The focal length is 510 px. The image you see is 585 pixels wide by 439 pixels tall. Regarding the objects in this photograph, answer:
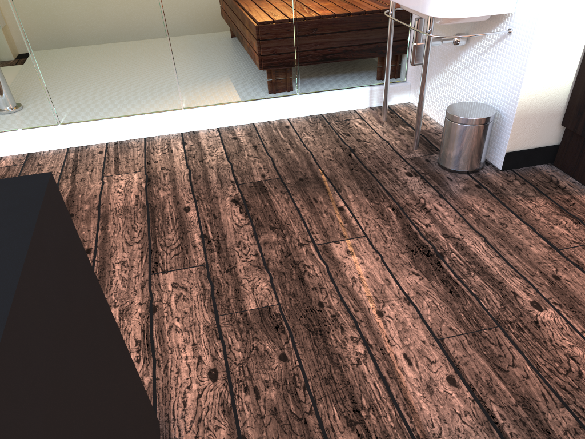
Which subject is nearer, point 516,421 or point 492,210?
point 516,421

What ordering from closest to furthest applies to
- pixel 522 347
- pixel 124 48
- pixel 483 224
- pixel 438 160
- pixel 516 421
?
pixel 516 421
pixel 522 347
pixel 483 224
pixel 438 160
pixel 124 48

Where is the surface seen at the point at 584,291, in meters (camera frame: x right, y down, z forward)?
(0.98, 0.17, 1.70)

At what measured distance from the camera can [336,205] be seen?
2219 mm

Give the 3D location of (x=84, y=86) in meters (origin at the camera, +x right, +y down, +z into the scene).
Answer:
(-1.12, -0.83, 2.72)

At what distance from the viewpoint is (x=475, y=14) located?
2.08m

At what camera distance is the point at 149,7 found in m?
2.58

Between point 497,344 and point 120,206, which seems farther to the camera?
point 120,206

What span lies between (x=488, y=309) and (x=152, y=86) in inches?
83.5

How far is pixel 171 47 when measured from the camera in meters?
2.71

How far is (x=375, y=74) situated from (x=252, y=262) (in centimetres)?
172

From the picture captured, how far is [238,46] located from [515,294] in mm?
1961

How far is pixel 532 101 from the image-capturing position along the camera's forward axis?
2.21 meters

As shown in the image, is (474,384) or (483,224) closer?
(474,384)

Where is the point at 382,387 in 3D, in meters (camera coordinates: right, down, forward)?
(0.25, 0.42, 1.43)

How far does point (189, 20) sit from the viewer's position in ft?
8.72

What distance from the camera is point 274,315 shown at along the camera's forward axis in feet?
5.50

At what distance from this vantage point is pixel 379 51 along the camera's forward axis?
2999 millimetres

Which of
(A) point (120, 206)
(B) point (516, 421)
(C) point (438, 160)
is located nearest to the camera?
(B) point (516, 421)

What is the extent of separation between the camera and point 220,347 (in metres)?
1.57

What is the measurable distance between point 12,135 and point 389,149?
6.68ft

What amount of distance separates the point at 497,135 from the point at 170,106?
176 cm

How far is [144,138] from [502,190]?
6.41ft
